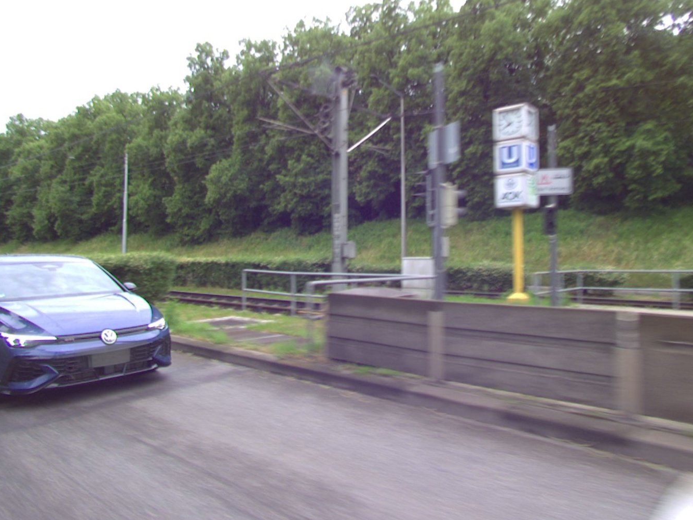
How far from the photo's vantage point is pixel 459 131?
7.30m

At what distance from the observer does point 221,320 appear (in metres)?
9.54

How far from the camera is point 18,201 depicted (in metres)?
67.9

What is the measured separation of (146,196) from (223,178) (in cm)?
1226

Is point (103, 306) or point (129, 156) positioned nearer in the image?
point (103, 306)

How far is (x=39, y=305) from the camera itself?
20.2 feet

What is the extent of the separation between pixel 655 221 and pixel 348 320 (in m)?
23.1

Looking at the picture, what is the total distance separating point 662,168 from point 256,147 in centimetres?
2955

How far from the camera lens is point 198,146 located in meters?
46.0

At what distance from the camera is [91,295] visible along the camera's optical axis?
6.65m

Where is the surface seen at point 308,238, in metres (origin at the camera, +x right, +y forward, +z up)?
(-2.82, 38.72, 1.58)

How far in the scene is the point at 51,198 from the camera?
201 feet

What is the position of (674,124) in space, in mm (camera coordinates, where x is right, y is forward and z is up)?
(17183, 26381, 6883)

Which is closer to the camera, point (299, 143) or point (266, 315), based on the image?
point (266, 315)

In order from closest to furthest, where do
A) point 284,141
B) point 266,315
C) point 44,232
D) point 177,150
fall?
point 266,315
point 284,141
point 177,150
point 44,232

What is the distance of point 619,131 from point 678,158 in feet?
10.3

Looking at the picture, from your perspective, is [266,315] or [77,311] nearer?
[77,311]

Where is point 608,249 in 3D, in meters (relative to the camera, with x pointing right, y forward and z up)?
(13.04, 25.31, 0.48)

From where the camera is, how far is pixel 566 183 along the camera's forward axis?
11009mm

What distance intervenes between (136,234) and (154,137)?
387 inches

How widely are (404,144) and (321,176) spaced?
883cm

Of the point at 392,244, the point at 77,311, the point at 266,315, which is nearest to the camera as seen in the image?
the point at 77,311

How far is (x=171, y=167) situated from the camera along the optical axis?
4840cm
